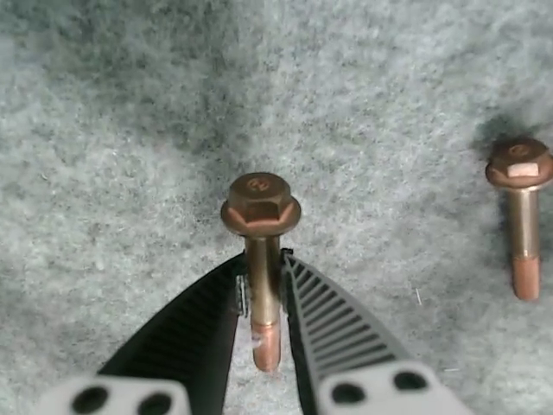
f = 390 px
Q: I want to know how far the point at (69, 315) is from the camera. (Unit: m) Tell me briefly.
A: Somewhere near 0.188 m.
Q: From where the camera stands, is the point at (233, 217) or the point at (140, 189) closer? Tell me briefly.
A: The nearer one is the point at (233, 217).
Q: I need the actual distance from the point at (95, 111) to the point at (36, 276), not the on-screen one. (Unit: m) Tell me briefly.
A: Best guess: 0.089 m.
